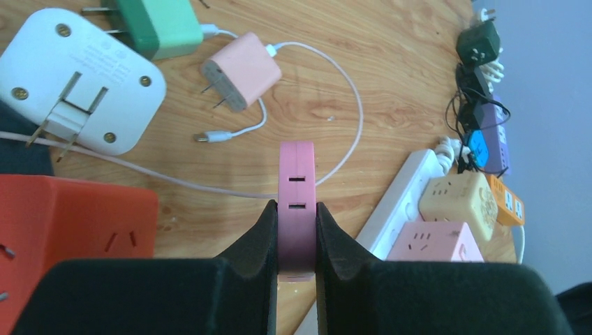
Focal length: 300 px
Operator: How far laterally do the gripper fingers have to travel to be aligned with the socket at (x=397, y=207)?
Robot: 9.7 cm right.
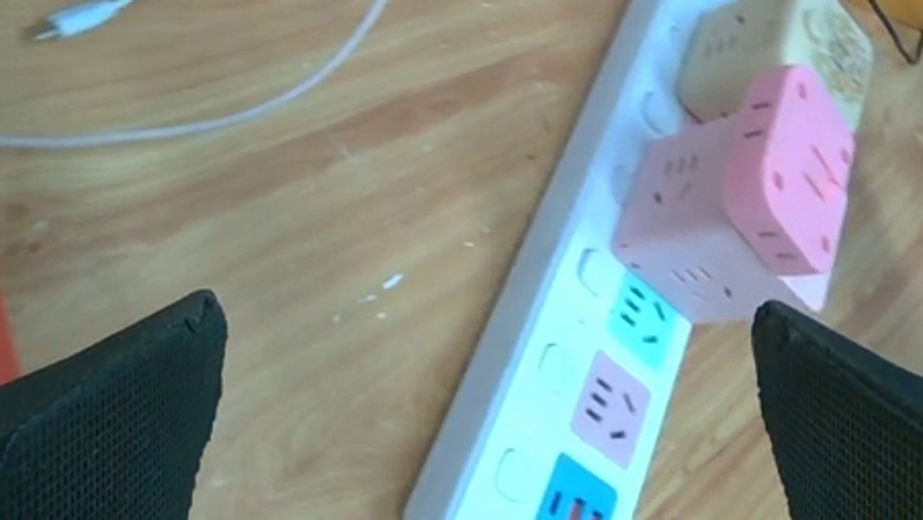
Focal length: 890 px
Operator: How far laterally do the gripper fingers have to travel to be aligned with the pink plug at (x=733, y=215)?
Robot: 8.1 cm right.
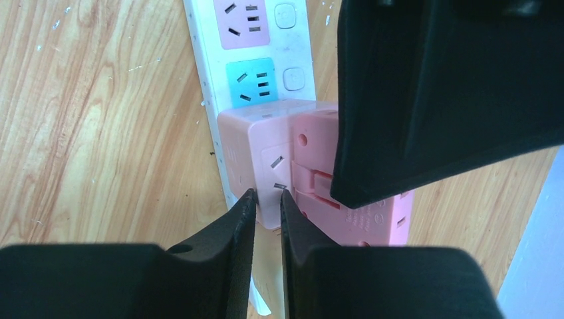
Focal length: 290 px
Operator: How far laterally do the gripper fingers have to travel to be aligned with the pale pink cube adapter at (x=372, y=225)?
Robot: 4.3 cm right.
